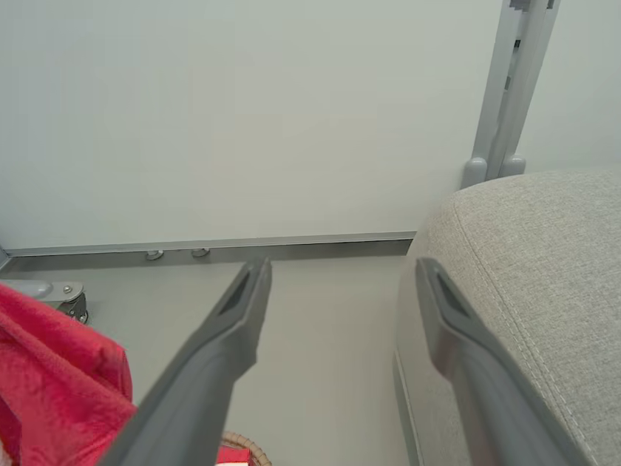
the grey upright post @ x=514, y=75 range from camera ... 0.549 m
the raised clothing @ x=4, y=372 depth from viewpoint ... 0.209 m
the grey upright post @ x=514, y=75 to the raised clothing @ x=4, y=372 straight line ... 0.686 m
the point at x=69, y=220 depth ... 0.727 m
